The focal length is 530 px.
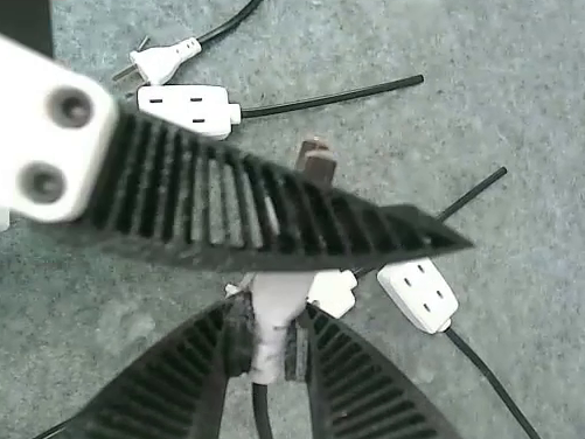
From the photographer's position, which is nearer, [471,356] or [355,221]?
[355,221]

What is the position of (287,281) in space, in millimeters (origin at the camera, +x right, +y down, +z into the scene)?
(-1, 14, 117)

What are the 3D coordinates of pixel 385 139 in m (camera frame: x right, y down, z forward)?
(0.062, -0.053, 0.347)

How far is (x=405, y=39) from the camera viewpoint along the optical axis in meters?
0.36

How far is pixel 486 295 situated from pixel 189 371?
0.29m

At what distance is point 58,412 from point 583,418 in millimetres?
335

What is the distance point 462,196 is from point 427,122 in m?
0.06

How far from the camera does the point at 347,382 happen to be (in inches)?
3.98

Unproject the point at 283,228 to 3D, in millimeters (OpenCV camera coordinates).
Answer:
(-2, 2, 92)

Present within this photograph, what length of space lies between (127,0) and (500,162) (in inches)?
10.37

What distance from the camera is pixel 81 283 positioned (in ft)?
0.95

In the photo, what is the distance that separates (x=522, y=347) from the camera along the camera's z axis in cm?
35.4

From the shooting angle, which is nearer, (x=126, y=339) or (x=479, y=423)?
(x=126, y=339)

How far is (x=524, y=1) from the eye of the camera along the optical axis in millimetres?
390

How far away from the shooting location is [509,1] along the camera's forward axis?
1.268ft

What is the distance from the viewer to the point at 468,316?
0.35m

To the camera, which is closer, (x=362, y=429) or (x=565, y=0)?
(x=362, y=429)

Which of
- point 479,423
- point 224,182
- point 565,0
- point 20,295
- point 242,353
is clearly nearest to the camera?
point 224,182

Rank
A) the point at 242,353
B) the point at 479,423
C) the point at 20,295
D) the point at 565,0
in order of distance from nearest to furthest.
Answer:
the point at 242,353 → the point at 20,295 → the point at 479,423 → the point at 565,0

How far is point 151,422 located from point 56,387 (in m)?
0.22

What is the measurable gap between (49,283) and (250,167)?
0.23 metres

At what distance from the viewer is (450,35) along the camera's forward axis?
1.214 feet

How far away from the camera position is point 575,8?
0.40m
